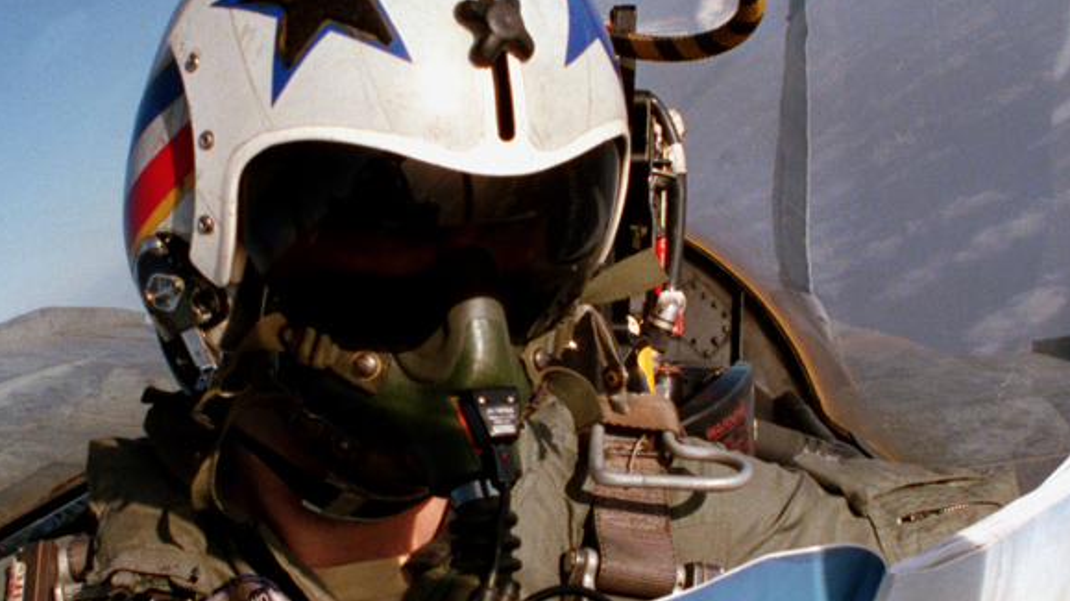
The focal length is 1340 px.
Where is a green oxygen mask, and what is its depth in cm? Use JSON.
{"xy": [411, 407], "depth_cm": 65.8}
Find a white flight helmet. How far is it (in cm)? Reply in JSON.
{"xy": [374, 137], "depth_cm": 63.6}
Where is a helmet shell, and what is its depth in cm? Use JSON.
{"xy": [364, 58], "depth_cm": 65.2}
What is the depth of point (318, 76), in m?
0.652
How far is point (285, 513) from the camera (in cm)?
73.7
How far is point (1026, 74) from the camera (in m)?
0.951
